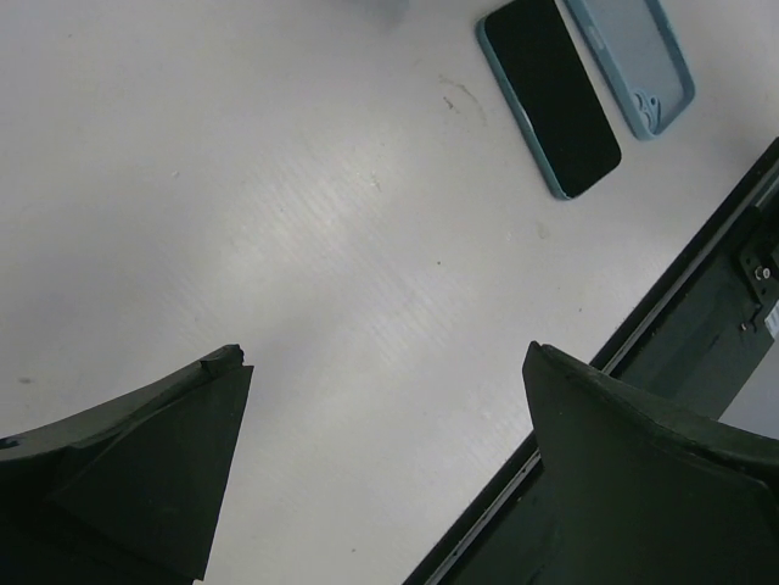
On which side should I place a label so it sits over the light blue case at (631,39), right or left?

right

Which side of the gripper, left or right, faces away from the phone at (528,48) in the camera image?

left

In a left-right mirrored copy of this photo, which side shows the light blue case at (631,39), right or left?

left

